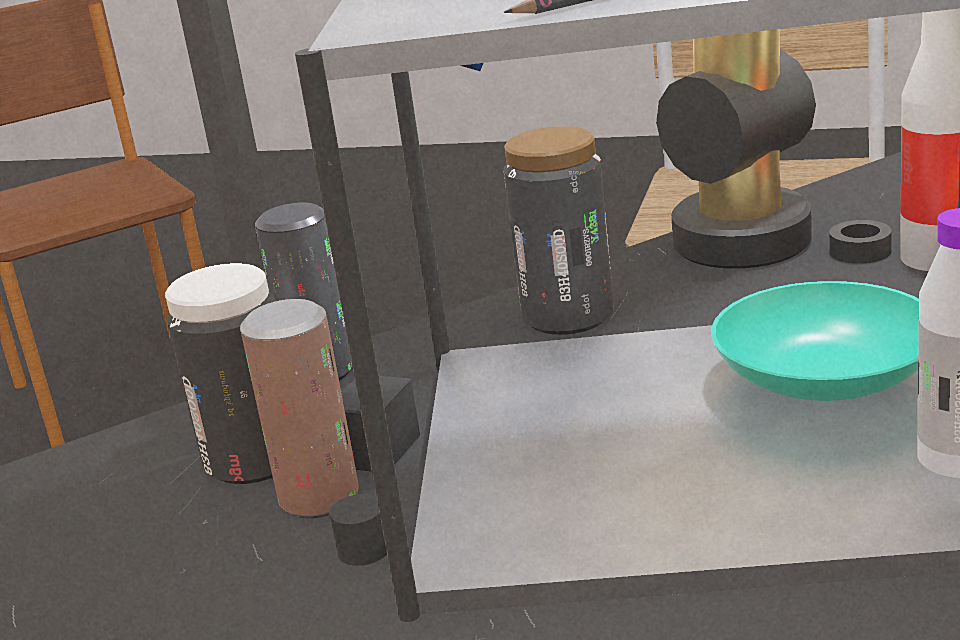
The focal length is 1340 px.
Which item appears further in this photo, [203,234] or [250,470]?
[203,234]

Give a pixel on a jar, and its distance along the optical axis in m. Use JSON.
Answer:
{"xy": [220, 367], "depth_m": 0.866}

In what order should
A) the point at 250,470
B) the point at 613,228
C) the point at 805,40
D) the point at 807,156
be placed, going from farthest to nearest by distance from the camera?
1. the point at 807,156
2. the point at 613,228
3. the point at 805,40
4. the point at 250,470

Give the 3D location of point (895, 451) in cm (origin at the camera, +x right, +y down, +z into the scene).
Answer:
(25.3, 8.0, 81.8)

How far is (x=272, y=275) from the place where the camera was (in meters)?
0.994

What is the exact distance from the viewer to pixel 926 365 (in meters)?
0.770

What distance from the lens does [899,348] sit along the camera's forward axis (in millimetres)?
916

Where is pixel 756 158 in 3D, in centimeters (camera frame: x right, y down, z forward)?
(22.8, -13.3, 111.0)

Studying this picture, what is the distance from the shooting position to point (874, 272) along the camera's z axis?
1.092m

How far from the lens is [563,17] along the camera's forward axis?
61.9cm

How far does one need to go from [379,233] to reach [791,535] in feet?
10.166

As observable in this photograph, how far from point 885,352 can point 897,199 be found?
351mm

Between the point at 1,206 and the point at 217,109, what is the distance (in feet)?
2.542

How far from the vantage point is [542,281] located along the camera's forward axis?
103.8 cm

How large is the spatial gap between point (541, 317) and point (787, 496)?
0.314 metres

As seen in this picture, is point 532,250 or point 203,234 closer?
point 532,250

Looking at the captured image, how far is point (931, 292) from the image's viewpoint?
75.2cm

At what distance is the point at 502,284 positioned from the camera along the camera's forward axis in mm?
3353

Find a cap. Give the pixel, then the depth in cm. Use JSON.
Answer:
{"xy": [358, 530], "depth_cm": 79.4}
